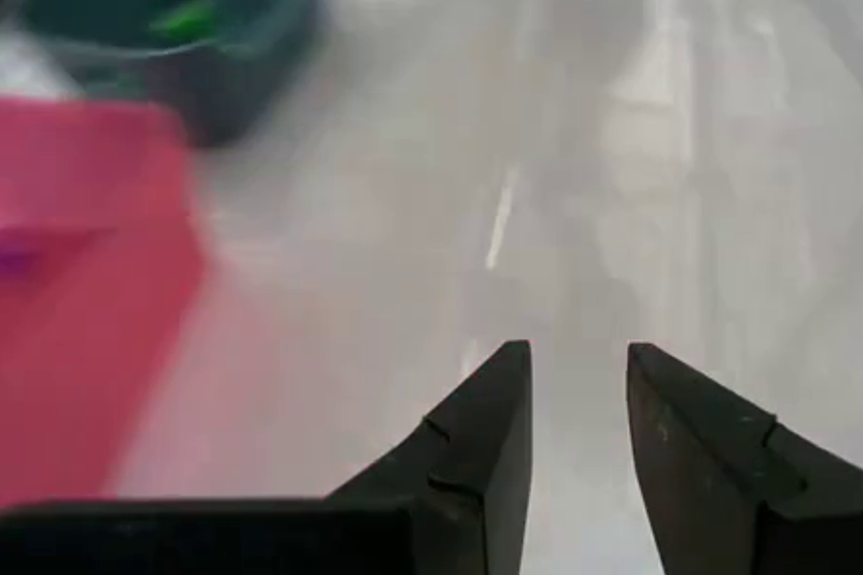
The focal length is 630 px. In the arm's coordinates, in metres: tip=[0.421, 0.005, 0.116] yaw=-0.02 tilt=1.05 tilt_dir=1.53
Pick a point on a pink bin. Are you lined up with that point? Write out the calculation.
Pink bin: pixel (53, 263)
Going straight down, the gripper lands at: (546, 555)
Offset right in the image ~ -0.203 m
Offset up in the image ~ 0.109 m
Image right, in the arm's axes = (cos(yaw), sin(yaw)) = (cos(-0.02), sin(-0.02)) = (1.000, -0.020)
Image up, in the arm's axes = (-sin(yaw), cos(yaw)) = (0.020, 1.000)
Move = offset right * image right + offset up * image up = -0.203 * (1.000, -0.020) + 0.109 * (0.020, 1.000) = (-0.201, 0.113) m
Goal = tip + move = (0.421, 0.005) + (-0.201, 0.113) = (0.220, 0.118) m
Distance to move = sqrt((-0.201)**2 + 0.113**2) = 0.231 m
Lined up (within 0.02 m)? 0.231 >= 0.02, so no
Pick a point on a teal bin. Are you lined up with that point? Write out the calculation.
Teal bin: pixel (168, 10)
Going straight down, the gripper lands at: (546, 555)
Offset right in the image ~ -0.212 m
Offset up in the image ~ 0.282 m
Image right, in the arm's axes = (cos(yaw), sin(yaw)) = (cos(-0.02), sin(-0.02)) = (1.000, -0.020)
Image up, in the arm's axes = (-sin(yaw), cos(yaw)) = (0.020, 1.000)
Move = offset right * image right + offset up * image up = -0.212 * (1.000, -0.020) + 0.282 * (0.020, 1.000) = (-0.206, 0.286) m
Goal = tip + move = (0.421, 0.005) + (-0.206, 0.286) = (0.215, 0.291) m
Distance to move = sqrt((-0.206)**2 + 0.286**2) = 0.352 m
Lined up (within 0.02 m)? 0.352 >= 0.02, so no
